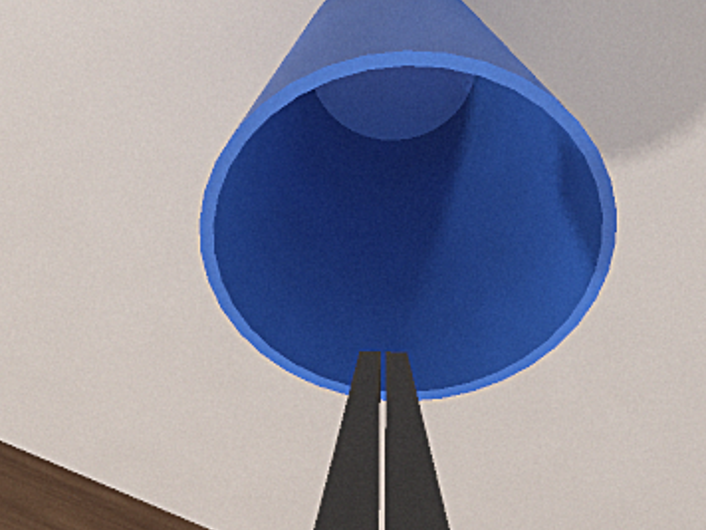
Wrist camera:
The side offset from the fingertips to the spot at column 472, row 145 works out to 29 millimeters to the right.
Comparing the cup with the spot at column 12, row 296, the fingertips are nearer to the cup.
